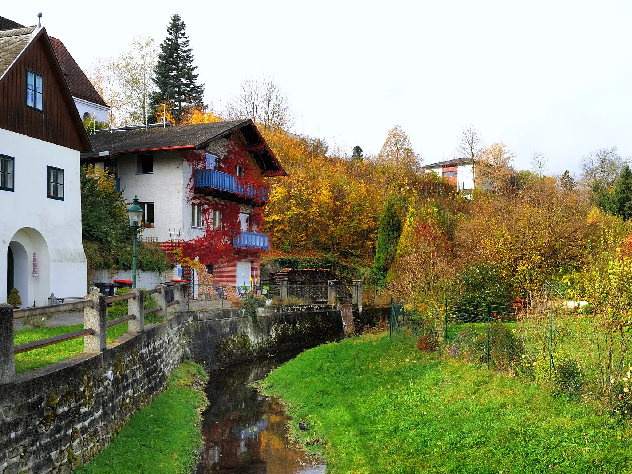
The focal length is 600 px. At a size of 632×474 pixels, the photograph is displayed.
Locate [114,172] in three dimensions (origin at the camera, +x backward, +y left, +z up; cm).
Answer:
(-3076, 1051, 335)

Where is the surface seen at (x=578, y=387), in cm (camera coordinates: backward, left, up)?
(-1104, -481, -275)

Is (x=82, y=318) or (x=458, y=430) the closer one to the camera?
(x=458, y=430)

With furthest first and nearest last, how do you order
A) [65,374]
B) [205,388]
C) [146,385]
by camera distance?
[205,388] → [146,385] → [65,374]

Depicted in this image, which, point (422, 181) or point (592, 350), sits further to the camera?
point (422, 181)

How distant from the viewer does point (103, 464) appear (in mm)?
9223

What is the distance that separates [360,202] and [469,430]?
3506 centimetres

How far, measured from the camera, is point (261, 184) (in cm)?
3499

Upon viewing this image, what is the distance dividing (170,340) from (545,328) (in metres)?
9.87

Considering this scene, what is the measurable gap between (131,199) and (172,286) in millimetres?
13098

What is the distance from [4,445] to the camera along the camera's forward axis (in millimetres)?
6895

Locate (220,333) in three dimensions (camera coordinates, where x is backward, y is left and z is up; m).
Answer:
(-21.93, 3.52, -3.56)

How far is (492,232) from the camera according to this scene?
939 inches

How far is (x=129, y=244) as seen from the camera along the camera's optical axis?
90.2ft

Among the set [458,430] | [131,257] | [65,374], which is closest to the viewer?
[65,374]

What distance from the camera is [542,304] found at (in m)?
13.5

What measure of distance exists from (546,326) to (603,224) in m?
23.0

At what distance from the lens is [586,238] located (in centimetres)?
2376

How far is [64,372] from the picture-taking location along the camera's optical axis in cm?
858

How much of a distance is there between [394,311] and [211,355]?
6847 mm

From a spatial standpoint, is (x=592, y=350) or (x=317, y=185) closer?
(x=592, y=350)

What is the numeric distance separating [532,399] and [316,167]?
36.2 meters

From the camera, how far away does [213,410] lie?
602 inches
